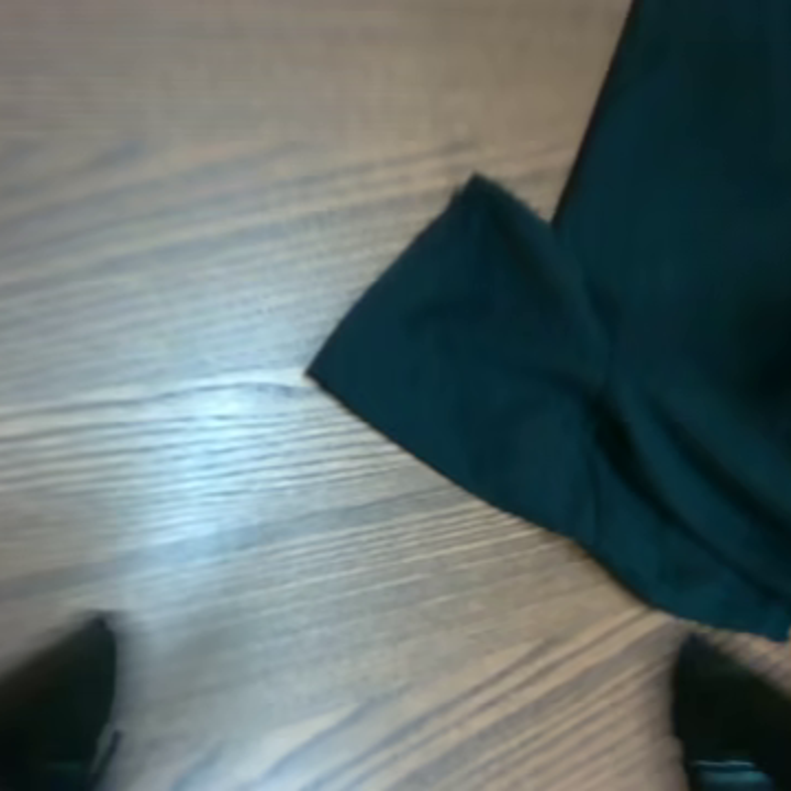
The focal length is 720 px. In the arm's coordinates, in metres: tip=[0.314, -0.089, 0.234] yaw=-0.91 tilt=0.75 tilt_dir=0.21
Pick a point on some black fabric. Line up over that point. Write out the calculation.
Black fabric: at (684, 365)
Where the gripper would land: (190, 572)
Error right in the picture ≈ 0.291 m
Error up in the picture ≈ 0.123 m
Picture right, in the arm's axes = (cos(yaw), sin(yaw)) = (cos(-0.91), sin(-0.91)) = (0.614, -0.790)
Picture up, in the arm's axes = (-sin(yaw), cos(yaw)) = (0.790, 0.614)
Move = error right × picture right + error up × picture up = 0.291 × (0.614, -0.790) + 0.123 × (0.790, 0.614) = (0.276, -0.154) m
New position = tip + move = (0.314, -0.089) + (0.276, -0.154) = (0.590, -0.243) m
Distance to move = √(0.276² + (-0.154)²) = 0.316 m
Already lined up (within 0.02 m)? 0.316 ≥ 0.02, so no
